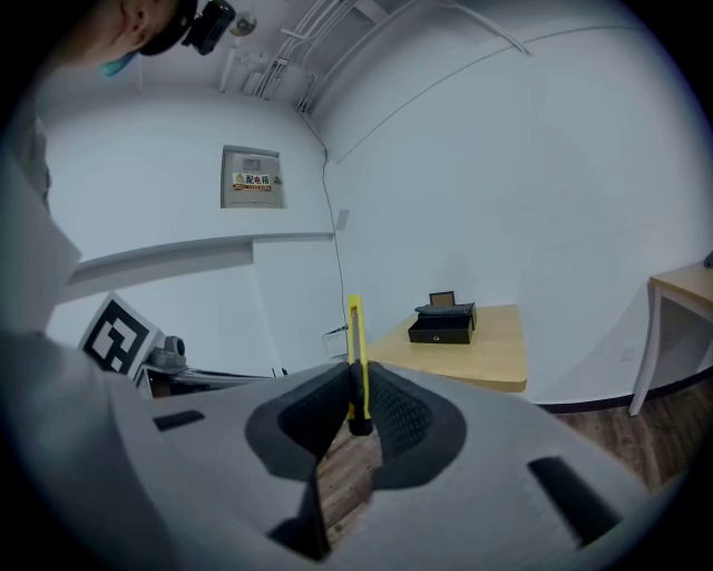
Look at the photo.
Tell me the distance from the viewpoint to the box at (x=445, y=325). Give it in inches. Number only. 26.4
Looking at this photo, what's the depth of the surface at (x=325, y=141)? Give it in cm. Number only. 140.0
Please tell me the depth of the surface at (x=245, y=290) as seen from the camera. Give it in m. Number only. 0.980
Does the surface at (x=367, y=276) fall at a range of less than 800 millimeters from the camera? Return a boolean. false
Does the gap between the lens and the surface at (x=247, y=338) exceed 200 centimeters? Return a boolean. false
